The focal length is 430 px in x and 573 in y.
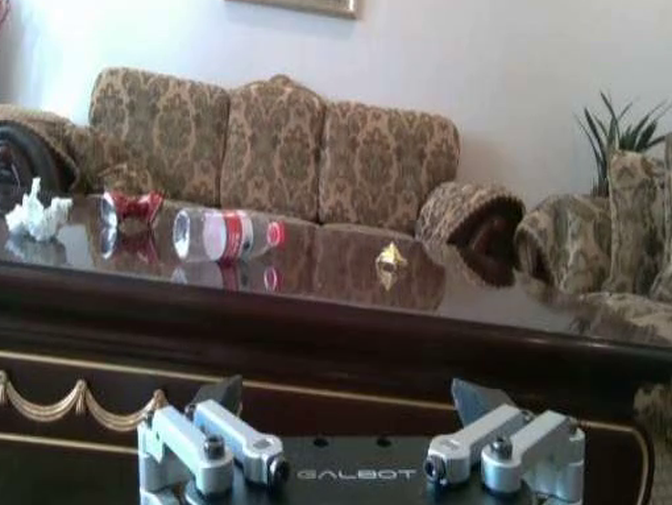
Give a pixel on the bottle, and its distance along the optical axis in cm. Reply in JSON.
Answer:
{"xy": [224, 232], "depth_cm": 67.2}

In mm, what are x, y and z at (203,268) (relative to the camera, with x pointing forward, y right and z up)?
(635, -199, -17)

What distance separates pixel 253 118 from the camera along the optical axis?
2.33m

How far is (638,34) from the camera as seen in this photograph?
8.800 feet

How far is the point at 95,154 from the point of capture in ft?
6.17

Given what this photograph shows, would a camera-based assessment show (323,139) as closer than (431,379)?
No

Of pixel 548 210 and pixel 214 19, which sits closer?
pixel 548 210

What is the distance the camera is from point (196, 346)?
0.59m

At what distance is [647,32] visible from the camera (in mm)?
2684

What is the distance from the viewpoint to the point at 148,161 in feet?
7.35

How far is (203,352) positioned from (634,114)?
10.028ft

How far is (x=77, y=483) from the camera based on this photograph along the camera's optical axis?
1036 millimetres

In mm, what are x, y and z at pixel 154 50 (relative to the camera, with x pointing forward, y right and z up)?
(2539, -1099, 918)

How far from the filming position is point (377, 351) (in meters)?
0.60

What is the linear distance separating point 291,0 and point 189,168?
987 mm

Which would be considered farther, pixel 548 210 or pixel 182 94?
pixel 182 94

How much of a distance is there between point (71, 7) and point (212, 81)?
0.90 metres

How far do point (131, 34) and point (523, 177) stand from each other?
8.218 ft
